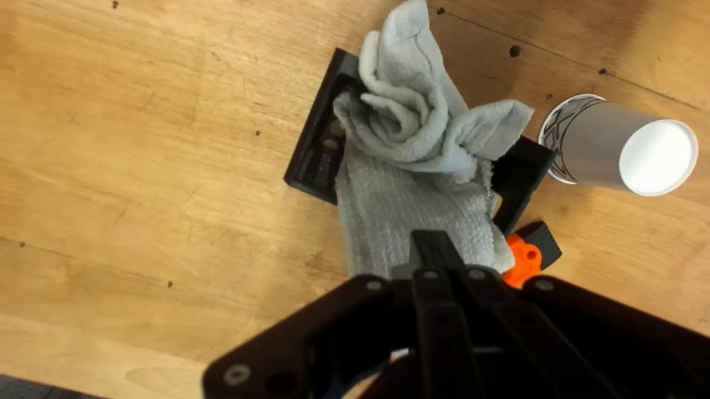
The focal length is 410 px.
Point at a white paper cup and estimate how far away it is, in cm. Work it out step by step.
Location: (624, 150)
Opposite edges: (605, 186), (630, 109)
Size in pixels = √((630 - 605)² + (186 - 109)²) = 81 px
Physical size ≈ 5.6 cm
Distance = focal length · physical size / size in pixels = 410 · 5.6 / 81 = 28.3 cm
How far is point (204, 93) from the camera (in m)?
0.34
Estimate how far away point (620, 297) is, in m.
0.41
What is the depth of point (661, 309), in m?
0.41
